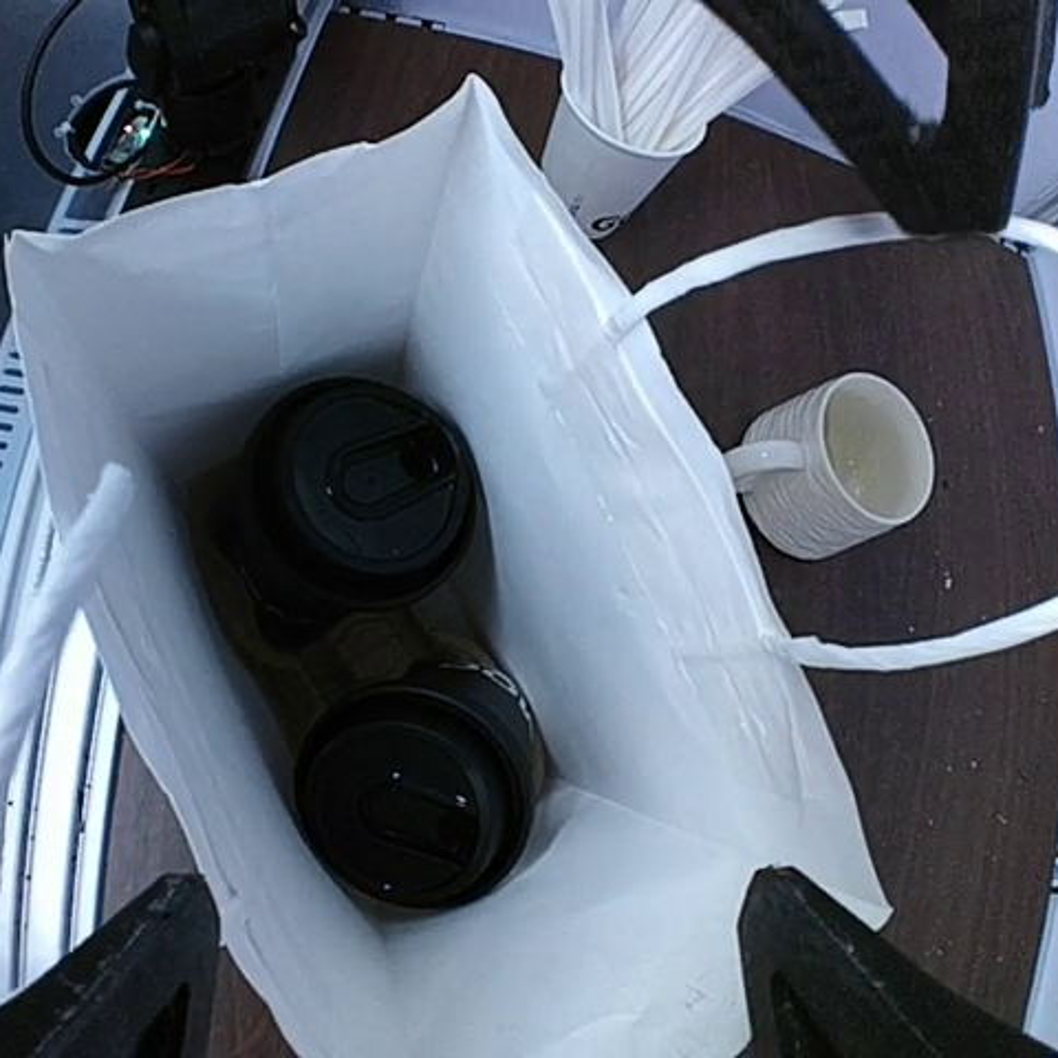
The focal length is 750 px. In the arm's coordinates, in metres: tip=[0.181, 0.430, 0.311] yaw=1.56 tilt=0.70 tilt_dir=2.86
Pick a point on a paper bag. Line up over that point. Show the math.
Paper bag: at (677, 552)
Going straight down, the gripper lands at: (375, 800)
Gap right in the image ~ 0.058 m
Gap up in the image ~ 0.065 m
Image right, in the arm's axes = (cos(yaw), sin(yaw)) = (cos(1.56), sin(1.56)) = (0.011, 1.000)
Image up, in the arm's axes = (-sin(yaw), cos(yaw)) = (-1.000, 0.011)
Move = gap right * image right + gap up * image up = 0.058 * (0.011, 1.000) + 0.065 * (-1.000, 0.011) = (-0.064, 0.059) m
Goal = tip + move = (0.181, 0.430) + (-0.064, 0.059) = (0.117, 0.489) m
Length of the move = sqrt((-0.064)**2 + 0.059**2) = 0.087 m
Lined up before moving (within 0.02 m)? 0.087 >= 0.02, so no
